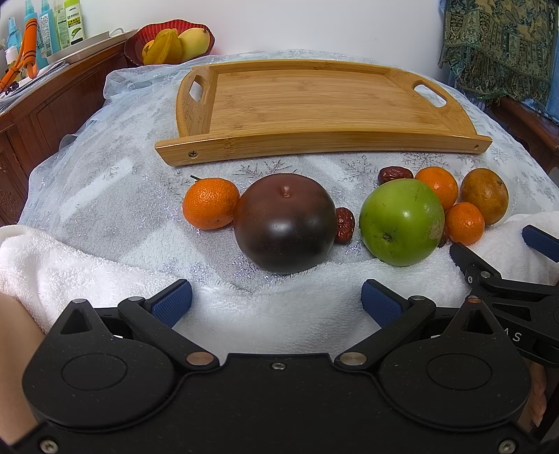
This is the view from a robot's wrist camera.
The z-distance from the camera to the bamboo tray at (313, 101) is 30 centimetres.
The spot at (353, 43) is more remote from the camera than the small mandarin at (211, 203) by 46 centimetres.
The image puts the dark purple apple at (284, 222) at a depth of 14 centimetres.
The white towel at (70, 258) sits 15 centimetres from the camera.
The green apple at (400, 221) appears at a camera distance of 14 centimetres.
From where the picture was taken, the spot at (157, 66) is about 39 centimetres away.
